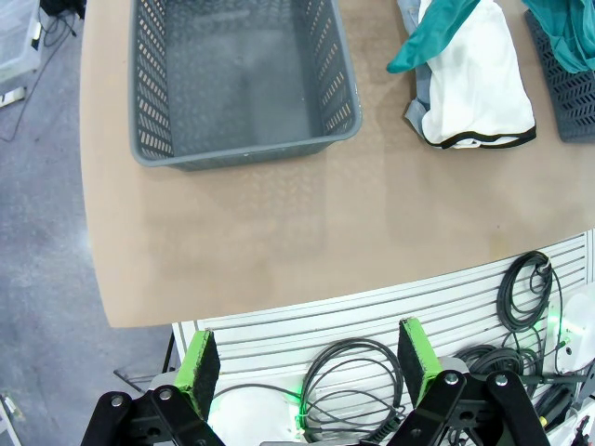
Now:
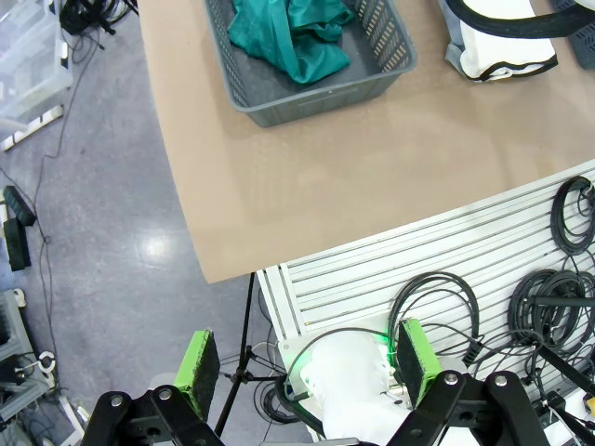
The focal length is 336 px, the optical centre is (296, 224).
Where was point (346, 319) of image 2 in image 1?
[259, 374]
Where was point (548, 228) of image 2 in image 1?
[494, 303]
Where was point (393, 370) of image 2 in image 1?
[302, 431]
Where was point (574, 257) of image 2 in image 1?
[516, 334]
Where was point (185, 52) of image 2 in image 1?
[119, 71]
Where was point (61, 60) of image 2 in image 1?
[32, 41]
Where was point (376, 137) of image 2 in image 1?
[307, 200]
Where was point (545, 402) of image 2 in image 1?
out of view
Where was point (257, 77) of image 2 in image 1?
[187, 112]
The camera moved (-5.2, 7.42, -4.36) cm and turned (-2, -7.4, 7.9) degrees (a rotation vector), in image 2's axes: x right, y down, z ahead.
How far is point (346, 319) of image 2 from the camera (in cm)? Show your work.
In image 1: (259, 374)
Lens distortion: too large to triangulate
Estimated depth ≈ 63.2 cm
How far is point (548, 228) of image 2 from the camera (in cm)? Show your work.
In image 1: (494, 303)
Lens distortion: too large to triangulate
Estimated depth ≈ 60.9 cm
